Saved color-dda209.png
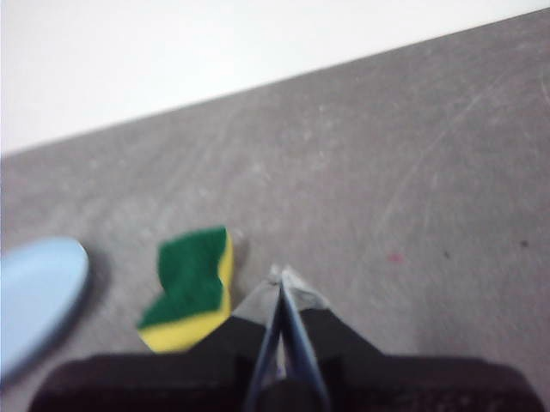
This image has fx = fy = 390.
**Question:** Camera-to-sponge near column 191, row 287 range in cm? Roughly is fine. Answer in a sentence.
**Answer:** The sponge near column 191, row 287 sits about 31 centimeters away.

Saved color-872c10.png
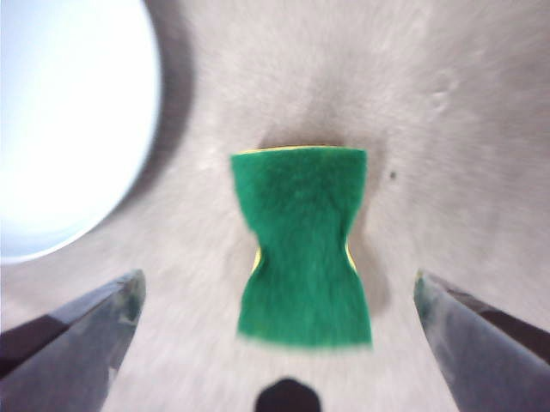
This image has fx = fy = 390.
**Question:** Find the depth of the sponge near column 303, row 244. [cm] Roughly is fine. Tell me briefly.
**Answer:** 20 centimeters, roughly.

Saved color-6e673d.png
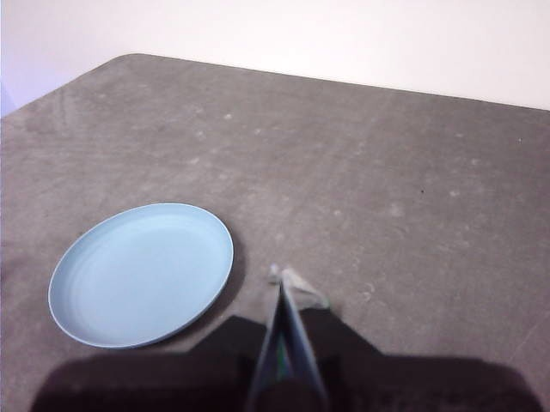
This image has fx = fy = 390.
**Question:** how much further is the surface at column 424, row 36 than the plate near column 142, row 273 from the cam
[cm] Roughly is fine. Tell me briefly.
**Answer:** Roughly 23 centimeters farther from the camera.

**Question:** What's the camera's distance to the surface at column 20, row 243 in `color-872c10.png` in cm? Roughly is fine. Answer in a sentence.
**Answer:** The camera is 23 centimeters from the surface at column 20, row 243 in `color-872c10.png`.

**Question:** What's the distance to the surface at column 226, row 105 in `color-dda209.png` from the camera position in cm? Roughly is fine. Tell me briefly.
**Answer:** Depth: 75 centimeters.

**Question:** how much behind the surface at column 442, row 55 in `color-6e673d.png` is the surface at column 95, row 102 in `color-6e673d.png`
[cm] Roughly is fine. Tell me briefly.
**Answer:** Roughly 12 centimeters farther from the camera.

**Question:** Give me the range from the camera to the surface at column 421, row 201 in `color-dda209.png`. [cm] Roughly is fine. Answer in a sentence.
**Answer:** The camera is 35 centimeters from the surface at column 421, row 201 in `color-dda209.png`.

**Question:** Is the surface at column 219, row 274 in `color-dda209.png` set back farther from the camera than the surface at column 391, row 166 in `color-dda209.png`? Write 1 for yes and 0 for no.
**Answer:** 0

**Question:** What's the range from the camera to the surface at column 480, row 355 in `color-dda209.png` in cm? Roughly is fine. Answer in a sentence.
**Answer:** I'd estimate 23 centimeters.

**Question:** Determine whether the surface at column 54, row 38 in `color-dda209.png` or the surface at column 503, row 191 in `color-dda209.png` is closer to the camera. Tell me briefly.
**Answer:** Looks like the surface at column 503, row 191 in `color-dda209.png`.

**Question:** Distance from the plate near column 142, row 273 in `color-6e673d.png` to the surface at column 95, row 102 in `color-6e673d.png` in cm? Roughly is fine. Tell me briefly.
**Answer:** Just about 51 centimeters.

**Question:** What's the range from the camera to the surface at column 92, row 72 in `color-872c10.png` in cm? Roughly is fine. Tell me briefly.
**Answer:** About 23 centimeters from the camera.

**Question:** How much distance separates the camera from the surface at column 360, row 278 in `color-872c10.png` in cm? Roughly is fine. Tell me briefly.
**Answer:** Maybe 22 centimeters.

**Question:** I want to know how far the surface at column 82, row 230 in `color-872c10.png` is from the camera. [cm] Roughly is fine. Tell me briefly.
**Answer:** Roughly 22 centimeters from the viewpoint.

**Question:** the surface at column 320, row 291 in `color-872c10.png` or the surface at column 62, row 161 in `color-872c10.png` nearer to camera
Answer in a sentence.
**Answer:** The closer one is the surface at column 320, row 291 in `color-872c10.png`.

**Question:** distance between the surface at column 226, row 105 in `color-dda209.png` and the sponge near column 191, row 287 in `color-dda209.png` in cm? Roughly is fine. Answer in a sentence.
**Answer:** It comes to 51 centimeters.

